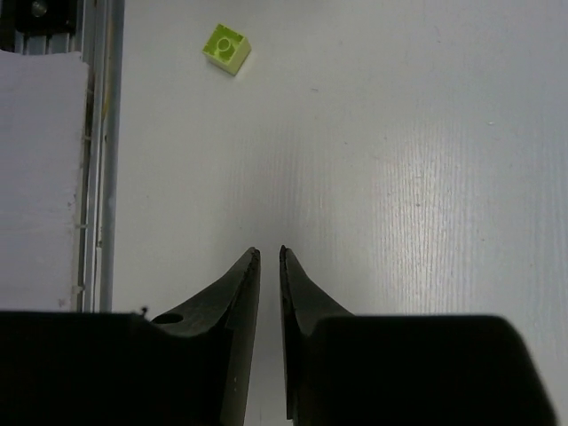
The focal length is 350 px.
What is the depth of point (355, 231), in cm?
30.5
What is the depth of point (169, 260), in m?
0.338
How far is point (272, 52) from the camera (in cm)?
33.0
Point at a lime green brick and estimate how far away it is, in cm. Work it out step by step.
Position in the image: (227, 48)
Edges: (209, 38), (244, 59)
Size in pixels = sqrt((244 - 209)**2 + (59 - 38)**2) = 41 px
True size ~ 3.7 cm
Distance = focal length * true size / size in pixels = 350 * 3.7 / 41 = 31.6 cm
